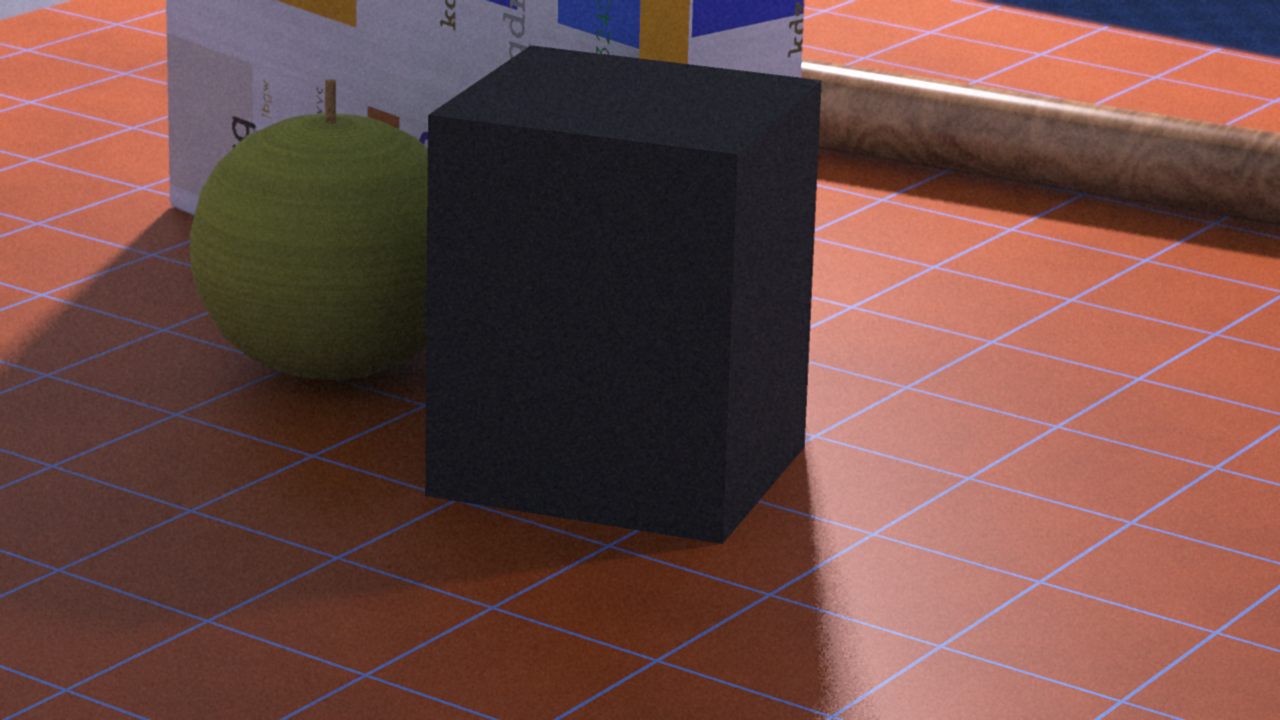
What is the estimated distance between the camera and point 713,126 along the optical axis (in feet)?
2.497

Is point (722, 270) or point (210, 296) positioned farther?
point (210, 296)

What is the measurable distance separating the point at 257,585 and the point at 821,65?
34.7 cm

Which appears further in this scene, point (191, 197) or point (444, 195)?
point (191, 197)

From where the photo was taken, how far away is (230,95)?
37.34 inches

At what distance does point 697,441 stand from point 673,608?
0.043 m

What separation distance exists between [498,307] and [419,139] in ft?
0.424

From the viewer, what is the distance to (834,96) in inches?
40.56

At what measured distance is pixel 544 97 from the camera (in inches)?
30.64

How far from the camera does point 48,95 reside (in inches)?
42.49

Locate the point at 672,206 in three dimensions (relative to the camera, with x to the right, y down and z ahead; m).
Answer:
(0.007, -0.032, 0.752)

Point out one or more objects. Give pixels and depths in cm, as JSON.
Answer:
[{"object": "block", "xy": [619, 289], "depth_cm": 76.2}]

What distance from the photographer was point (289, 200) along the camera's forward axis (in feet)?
2.712

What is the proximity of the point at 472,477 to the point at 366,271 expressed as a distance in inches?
2.57

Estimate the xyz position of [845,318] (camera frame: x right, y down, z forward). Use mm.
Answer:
(52, -10, 911)

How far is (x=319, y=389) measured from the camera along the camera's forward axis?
85.4cm

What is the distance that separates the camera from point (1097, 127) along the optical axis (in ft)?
3.277

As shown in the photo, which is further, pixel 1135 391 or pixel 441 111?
pixel 1135 391
